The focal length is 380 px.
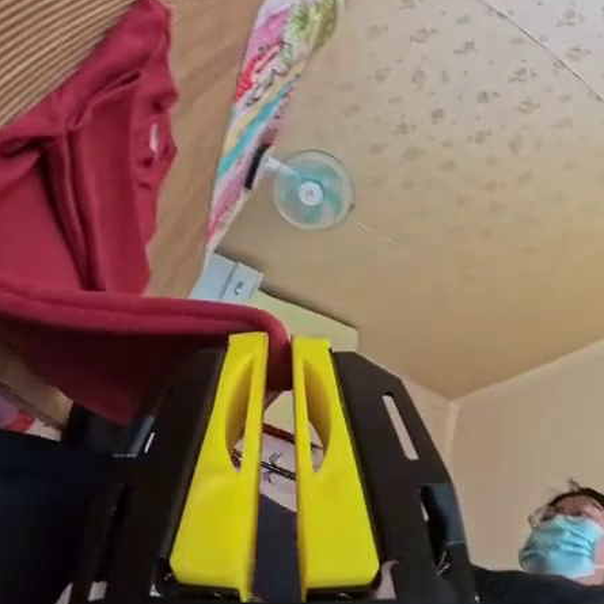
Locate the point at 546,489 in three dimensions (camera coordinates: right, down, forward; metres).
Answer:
(1.958, 1.417, 2.430)

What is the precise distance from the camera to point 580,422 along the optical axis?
8.070 feet

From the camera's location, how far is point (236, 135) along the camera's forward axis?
1359mm

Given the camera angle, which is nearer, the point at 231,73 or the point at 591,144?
the point at 231,73

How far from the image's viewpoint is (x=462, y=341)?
3.216 m

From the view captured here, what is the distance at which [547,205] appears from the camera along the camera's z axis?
78.20 inches

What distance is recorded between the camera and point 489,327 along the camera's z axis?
2.970 metres

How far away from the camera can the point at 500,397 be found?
11.154ft

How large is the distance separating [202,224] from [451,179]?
145.5 centimetres

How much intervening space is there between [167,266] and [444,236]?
1849mm

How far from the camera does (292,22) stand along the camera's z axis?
119.2 centimetres

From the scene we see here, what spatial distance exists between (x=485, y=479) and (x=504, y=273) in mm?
1924

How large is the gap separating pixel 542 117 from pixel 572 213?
661 millimetres

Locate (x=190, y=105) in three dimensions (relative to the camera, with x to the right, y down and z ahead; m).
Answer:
(-0.253, -0.464, 0.814)

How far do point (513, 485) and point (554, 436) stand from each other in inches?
21.52

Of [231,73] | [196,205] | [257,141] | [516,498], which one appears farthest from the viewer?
[516,498]

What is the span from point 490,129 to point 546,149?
32.7cm

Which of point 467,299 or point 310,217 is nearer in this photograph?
point 310,217

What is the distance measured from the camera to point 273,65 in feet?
4.332

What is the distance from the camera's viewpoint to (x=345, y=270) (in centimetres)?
298.8

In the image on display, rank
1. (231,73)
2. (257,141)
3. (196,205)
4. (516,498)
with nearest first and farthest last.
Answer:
1. (231,73)
2. (196,205)
3. (257,141)
4. (516,498)

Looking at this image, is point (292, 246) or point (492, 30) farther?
point (292, 246)

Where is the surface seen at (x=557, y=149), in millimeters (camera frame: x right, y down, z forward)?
(1354, -840, 1713)
